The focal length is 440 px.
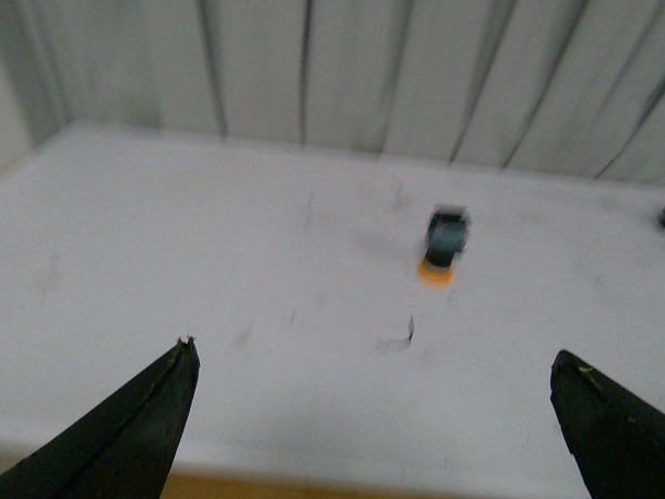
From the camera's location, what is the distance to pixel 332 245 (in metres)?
0.503

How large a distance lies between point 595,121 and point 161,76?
0.601m

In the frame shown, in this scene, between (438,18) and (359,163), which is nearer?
(438,18)

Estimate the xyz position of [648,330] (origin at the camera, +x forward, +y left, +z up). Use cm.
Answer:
(44.0, -32.1, -8.2)

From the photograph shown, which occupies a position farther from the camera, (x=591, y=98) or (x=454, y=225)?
(x=591, y=98)

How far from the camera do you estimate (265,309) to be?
16.36 inches

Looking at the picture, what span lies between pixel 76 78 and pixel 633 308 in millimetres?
764

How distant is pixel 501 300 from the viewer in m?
0.454

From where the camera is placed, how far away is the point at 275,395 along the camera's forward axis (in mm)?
346

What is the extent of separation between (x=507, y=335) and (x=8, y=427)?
41.9 cm

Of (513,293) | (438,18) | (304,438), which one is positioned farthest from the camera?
(438,18)

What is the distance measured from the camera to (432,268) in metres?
0.454

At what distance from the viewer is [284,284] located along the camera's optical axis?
1.458 ft

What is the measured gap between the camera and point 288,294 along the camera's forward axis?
0.435m

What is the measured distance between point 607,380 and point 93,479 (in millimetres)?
95

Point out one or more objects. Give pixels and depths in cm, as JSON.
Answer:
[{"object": "yellow button", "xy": [435, 275], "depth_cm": 45.9}]

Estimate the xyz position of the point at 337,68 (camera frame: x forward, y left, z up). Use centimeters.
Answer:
(57.1, -0.7, 23.7)

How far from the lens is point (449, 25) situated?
52.0 centimetres
